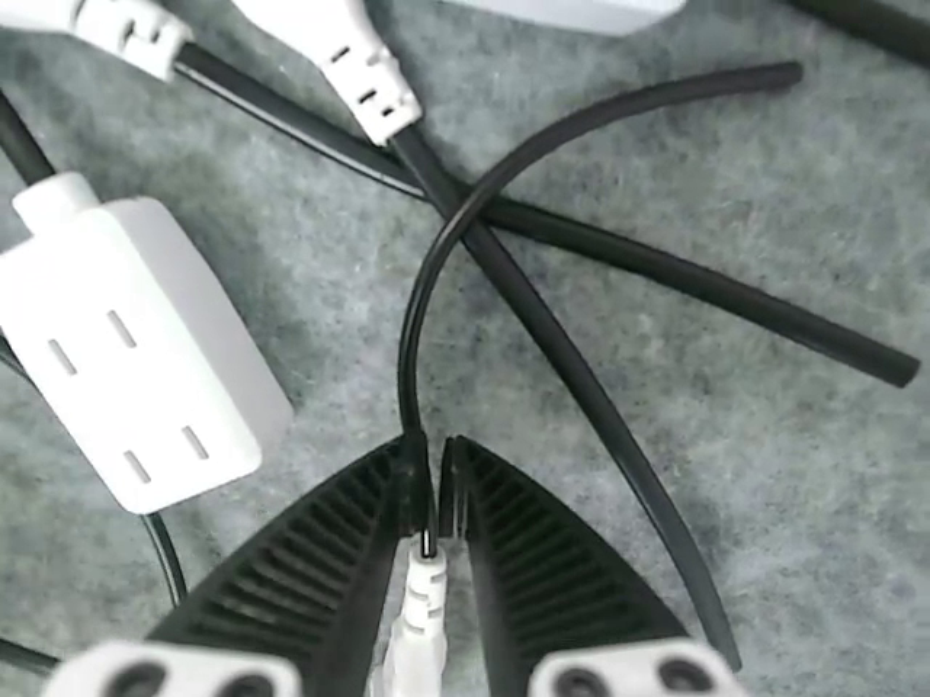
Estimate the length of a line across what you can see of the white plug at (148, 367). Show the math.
Real size ≈ 5.8 cm
Endpoints: (33, 187), (223, 483)
Apparent size = √((223 - 33)² + (483 - 187)²) = 352 px
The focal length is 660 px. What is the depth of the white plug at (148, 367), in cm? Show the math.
Distance = focal length · real size / apparent size = 660 · 5.8 / 352 = 10.9 cm
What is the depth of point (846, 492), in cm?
13.1
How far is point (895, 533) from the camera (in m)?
0.133
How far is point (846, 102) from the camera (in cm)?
10.9
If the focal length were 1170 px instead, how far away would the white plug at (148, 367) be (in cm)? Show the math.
Distance = focal length · real size / apparent size = 1170 · 5.8 / 352 = 19.3 cm
